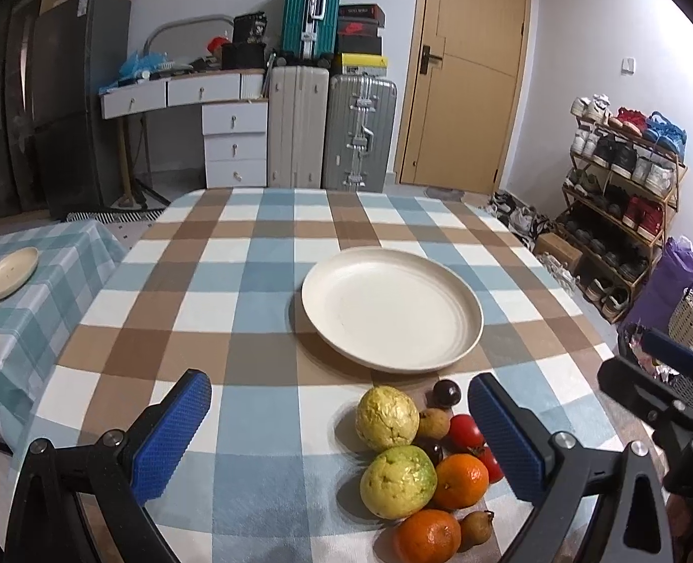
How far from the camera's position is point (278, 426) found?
0.247m

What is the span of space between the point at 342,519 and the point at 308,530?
28 millimetres

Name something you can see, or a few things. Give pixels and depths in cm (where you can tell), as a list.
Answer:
- cream plate [390, 307]: 39.1 cm
- low side table [24, 293]
- shoe rack [622, 195]

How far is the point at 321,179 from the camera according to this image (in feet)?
5.900

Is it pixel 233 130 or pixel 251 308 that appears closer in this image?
pixel 251 308

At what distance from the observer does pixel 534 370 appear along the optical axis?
32.5 centimetres

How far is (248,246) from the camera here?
0.481 meters

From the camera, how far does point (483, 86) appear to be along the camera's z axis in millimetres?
2189

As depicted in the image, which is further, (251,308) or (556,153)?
(556,153)

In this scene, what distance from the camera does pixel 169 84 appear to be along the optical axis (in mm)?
1328

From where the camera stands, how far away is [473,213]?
0.725 meters

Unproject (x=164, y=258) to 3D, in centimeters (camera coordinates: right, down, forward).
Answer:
(-28.9, -3.7, 43.2)

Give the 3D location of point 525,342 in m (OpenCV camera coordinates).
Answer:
(0.243, 0.083, 0.364)

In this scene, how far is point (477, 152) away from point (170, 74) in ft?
8.685

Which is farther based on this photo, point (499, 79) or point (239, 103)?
point (499, 79)

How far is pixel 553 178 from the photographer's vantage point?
6.914ft

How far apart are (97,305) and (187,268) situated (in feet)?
0.500

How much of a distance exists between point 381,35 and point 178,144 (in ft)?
6.096
